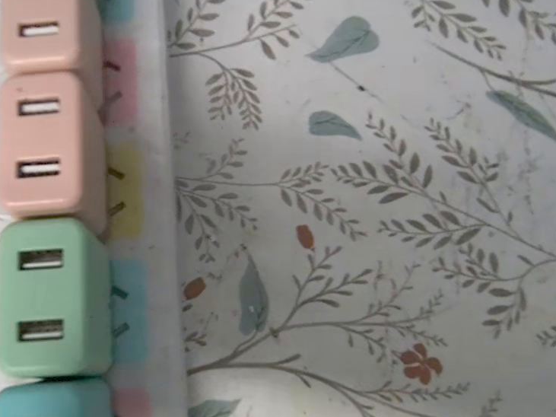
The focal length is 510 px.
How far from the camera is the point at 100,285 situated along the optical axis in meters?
0.14

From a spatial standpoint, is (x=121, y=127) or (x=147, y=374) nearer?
(x=147, y=374)

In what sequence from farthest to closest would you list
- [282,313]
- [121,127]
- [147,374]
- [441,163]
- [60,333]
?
1. [441,163]
2. [282,313]
3. [121,127]
4. [147,374]
5. [60,333]

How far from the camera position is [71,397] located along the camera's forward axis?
0.12 meters

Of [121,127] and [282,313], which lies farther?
[282,313]

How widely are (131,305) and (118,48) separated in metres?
0.10

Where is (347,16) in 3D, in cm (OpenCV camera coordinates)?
(2.7, -8.1, 25.1)

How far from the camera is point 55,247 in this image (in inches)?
5.16

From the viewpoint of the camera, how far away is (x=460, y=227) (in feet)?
0.76

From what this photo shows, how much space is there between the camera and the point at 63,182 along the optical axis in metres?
0.14

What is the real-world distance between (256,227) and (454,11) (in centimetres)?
13.0

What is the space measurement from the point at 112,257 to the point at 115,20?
0.09 metres

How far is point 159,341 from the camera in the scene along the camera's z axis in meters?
0.17

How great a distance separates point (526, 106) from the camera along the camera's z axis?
0.826 ft

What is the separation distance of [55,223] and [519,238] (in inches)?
7.34

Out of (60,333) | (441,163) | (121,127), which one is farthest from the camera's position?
(441,163)

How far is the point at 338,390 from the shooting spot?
20.7 cm

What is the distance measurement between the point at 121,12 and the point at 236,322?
0.13 meters

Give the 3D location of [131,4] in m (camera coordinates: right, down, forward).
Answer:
(-0.060, -0.077, 0.204)

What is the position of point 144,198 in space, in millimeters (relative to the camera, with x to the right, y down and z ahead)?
(-50, -3, 184)

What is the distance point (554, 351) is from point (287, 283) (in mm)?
105

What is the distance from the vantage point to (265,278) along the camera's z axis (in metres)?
0.21

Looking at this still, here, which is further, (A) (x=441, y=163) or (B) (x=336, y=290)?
(A) (x=441, y=163)
